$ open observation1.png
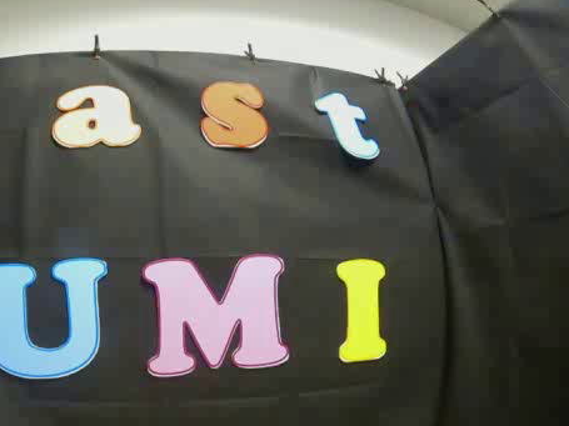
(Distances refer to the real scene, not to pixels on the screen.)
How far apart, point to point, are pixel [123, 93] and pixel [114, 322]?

71.6 cm

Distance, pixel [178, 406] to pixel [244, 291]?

34.4 cm

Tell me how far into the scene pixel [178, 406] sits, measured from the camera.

78.8 cm

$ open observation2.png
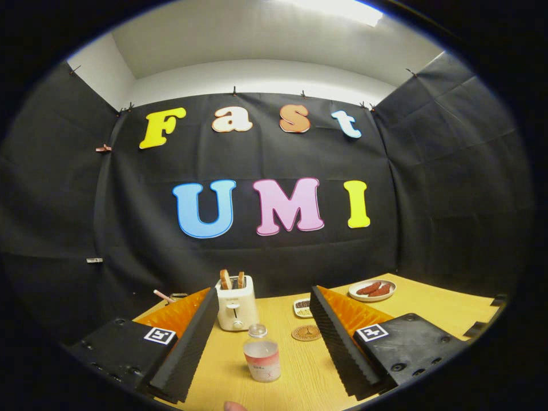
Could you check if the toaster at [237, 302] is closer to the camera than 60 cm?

yes

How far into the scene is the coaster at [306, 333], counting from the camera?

38.7 cm

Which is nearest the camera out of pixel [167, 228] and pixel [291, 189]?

pixel [167, 228]

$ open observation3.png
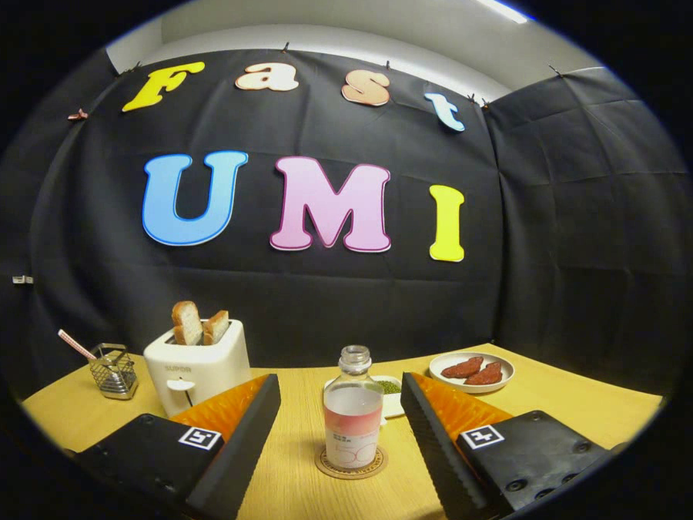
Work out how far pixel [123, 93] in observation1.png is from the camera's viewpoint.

104.3 cm

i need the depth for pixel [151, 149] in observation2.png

82.7 cm

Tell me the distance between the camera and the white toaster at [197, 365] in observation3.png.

22.9 cm

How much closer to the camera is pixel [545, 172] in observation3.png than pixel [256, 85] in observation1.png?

46.0 cm

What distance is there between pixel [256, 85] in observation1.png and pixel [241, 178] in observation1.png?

39.5 cm

